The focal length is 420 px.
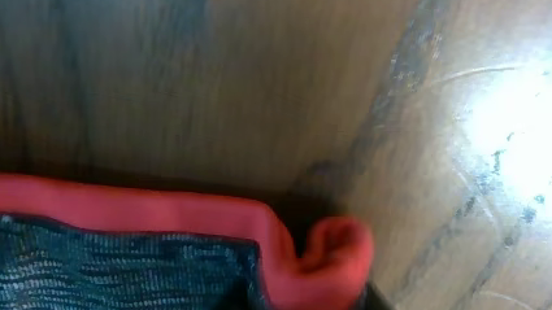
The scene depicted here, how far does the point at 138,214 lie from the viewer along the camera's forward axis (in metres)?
0.089

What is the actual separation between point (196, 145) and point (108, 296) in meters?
0.042

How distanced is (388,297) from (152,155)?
0.060 m

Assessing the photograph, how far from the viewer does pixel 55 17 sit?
0.080 m

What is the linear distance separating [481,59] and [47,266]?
9.8cm

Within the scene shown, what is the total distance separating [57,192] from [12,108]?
1.9 cm

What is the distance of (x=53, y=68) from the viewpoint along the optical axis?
8.4cm

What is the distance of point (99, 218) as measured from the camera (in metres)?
0.090

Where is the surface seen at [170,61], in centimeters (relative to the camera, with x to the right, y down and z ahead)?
(-1.9, -1.7, 7.9)

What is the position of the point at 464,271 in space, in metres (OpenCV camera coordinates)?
(0.040, 0.025, 0.087)

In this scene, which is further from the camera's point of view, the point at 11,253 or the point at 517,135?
the point at 11,253

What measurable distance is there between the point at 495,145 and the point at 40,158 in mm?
93

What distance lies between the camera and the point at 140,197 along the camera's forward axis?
0.289 feet

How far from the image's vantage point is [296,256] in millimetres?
92

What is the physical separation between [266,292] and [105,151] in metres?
0.044

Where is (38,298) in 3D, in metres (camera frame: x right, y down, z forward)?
(-0.054, 0.033, 0.100)

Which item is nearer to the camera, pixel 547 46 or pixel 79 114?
pixel 547 46

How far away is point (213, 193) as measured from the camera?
0.090 meters

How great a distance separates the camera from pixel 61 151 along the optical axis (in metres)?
0.092

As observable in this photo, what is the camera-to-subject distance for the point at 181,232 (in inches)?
3.48
